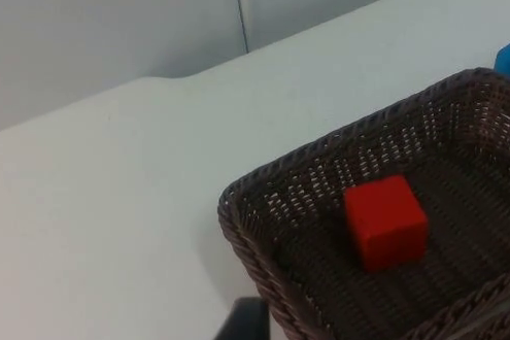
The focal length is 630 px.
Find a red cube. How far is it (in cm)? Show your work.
Location: (387, 221)
Edges: (377, 181), (398, 263)
Apparent size = sqrt((398 - 377)^2 + (263 - 181)^2) = 85 px
Physical size ≈ 6.7 cm
Distance from the camera = focal length * physical size / apparent size = 630 * 6.7 / 85 = 49.7 cm
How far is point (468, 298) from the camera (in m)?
0.426
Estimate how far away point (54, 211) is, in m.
0.593
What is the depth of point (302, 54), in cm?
71.8
